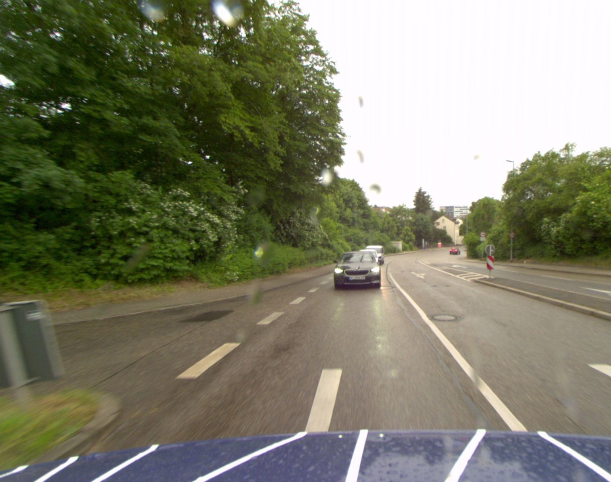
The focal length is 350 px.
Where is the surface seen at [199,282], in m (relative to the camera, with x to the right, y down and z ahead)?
(-4.11, 1.73, 14.94)

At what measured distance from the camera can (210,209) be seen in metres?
15.6

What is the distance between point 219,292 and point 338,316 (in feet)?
23.1

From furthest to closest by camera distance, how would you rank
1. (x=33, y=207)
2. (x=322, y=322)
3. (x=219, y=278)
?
(x=219, y=278) > (x=33, y=207) > (x=322, y=322)

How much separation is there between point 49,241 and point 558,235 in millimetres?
28039

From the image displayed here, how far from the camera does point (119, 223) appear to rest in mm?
12480

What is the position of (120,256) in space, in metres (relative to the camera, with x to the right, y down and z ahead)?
(-5.70, 0.54, 12.22)

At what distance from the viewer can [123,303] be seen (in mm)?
11676

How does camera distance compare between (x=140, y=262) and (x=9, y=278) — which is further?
(x=140, y=262)

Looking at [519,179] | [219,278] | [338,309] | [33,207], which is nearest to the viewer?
[338,309]

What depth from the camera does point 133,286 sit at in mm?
13222

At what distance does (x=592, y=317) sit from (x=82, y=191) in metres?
13.7

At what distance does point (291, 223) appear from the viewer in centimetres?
2511

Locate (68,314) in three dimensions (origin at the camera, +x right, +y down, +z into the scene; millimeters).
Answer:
(-6038, 1972, 10240)

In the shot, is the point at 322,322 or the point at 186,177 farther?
the point at 186,177

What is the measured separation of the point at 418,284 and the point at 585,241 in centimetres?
1571

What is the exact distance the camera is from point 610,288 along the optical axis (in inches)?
446

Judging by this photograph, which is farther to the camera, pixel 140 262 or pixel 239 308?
pixel 140 262

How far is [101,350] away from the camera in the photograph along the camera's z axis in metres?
6.65

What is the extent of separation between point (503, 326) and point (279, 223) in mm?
16653

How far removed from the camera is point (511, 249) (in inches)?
1300

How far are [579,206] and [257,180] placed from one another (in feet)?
63.6

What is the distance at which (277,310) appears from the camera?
32.9 ft
